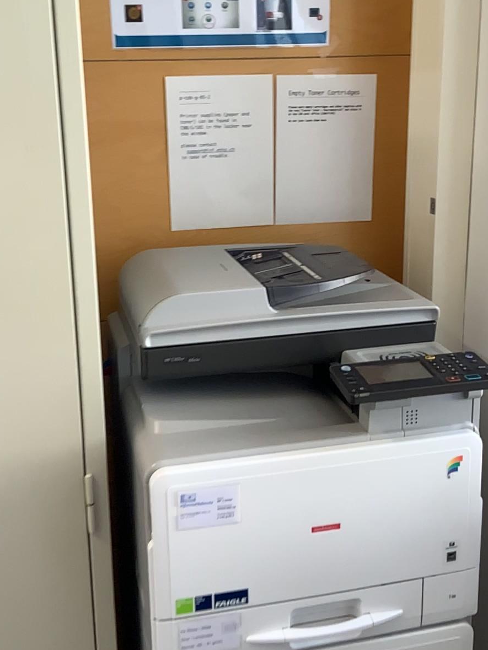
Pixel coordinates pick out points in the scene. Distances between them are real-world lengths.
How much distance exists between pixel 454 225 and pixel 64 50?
799 millimetres

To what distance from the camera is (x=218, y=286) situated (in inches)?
54.5

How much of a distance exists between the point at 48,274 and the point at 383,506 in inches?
22.4

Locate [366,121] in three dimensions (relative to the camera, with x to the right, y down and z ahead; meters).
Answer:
(0.25, -0.41, 1.76)

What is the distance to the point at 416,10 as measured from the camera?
5.33 feet

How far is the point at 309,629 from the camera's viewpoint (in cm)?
130

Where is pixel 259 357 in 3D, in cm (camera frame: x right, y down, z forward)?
(2, 5, 140)

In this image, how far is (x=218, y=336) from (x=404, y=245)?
1.94ft

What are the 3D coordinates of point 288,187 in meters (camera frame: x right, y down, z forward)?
(0.09, -0.28, 1.76)

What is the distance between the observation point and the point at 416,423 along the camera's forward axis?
1.26 m

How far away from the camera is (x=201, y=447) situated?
1.23 meters

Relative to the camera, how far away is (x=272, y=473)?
1.21 meters

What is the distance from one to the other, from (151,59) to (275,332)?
2.04 ft

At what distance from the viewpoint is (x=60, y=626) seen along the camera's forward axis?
134cm

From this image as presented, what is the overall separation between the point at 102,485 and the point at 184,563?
0.21 meters

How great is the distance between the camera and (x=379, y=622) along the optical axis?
131 cm

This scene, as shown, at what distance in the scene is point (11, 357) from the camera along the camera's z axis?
1.20m
